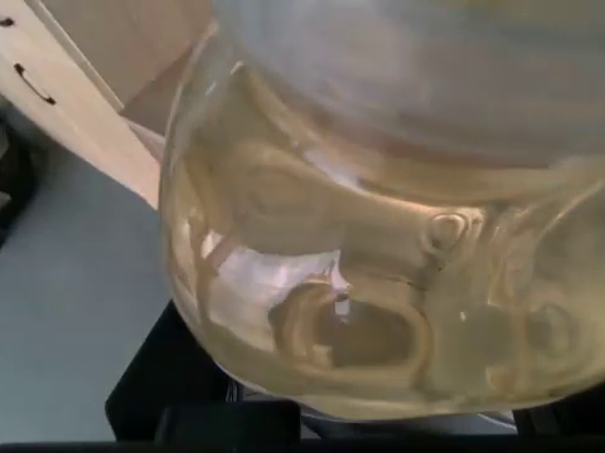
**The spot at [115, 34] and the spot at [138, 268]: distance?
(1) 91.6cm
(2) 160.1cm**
(1)

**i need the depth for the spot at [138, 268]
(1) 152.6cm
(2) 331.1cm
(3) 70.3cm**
(1)

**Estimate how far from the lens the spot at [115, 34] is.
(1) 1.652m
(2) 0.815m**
(2)

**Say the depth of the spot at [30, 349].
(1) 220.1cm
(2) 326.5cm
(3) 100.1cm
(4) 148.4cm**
(4)

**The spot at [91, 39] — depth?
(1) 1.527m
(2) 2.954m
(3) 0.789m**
(3)

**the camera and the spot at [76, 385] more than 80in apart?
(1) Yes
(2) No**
(2)

